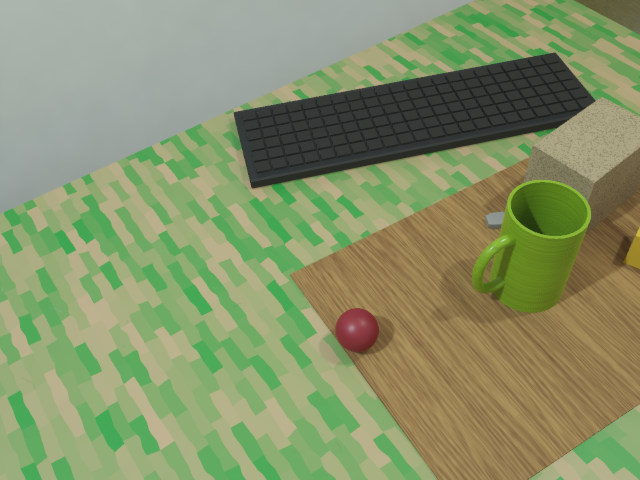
The mug at (531, 254) is how far from the camera? In mm, please.
580 mm.
If I drew a straight line from the box at (592, 157) to the mug at (531, 254), how long would it be? In mm, please.
I get 135 mm.
What is the depth value of the point at (550, 199)? In mm, please.
Approximately 615 mm.
is the keyboard at (407, 118) closer than 1400 mm to the camera
yes
Please tell me the depth of the point at (213, 148) as seen from the camera. In mm, please.
Around 819 mm.
